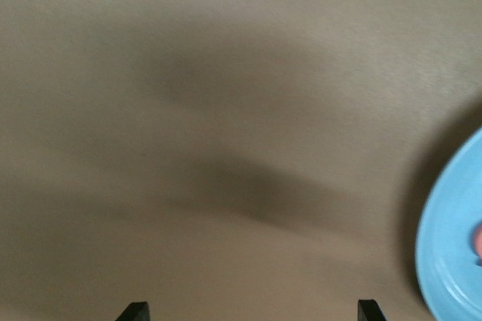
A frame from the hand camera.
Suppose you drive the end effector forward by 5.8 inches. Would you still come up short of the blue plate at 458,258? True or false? false
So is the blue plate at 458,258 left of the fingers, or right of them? right
